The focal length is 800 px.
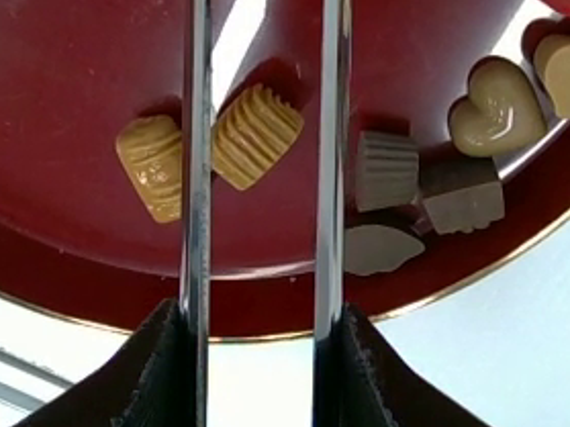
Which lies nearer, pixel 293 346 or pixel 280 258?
pixel 280 258

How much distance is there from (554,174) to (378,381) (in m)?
0.153

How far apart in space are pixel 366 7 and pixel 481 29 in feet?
0.111

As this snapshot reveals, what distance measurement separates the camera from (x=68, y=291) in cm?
26.6

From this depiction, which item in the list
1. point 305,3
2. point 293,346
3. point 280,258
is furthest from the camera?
point 293,346

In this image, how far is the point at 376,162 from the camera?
0.235 m

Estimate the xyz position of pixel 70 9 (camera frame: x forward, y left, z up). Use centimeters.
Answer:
(23.9, 6.4, 6.1)

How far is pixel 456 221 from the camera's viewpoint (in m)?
0.240

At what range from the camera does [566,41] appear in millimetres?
219

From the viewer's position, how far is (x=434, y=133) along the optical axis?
24.7 cm

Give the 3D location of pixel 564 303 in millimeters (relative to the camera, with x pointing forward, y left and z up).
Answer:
(274, -96, -31)

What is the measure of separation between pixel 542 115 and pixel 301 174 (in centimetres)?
7.5

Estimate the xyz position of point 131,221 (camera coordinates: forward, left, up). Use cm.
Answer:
(27.0, 5.2, -0.3)

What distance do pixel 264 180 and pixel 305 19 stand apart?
2.09 inches

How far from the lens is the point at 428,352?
0.940 ft

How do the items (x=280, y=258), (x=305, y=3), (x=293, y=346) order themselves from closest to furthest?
(x=305, y=3), (x=280, y=258), (x=293, y=346)

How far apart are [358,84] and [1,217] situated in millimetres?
129

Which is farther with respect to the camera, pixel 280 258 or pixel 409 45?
pixel 280 258

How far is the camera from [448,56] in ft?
0.775

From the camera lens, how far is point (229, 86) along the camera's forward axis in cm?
24.5

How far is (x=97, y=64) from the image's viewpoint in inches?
9.69

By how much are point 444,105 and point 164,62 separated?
8.6 centimetres
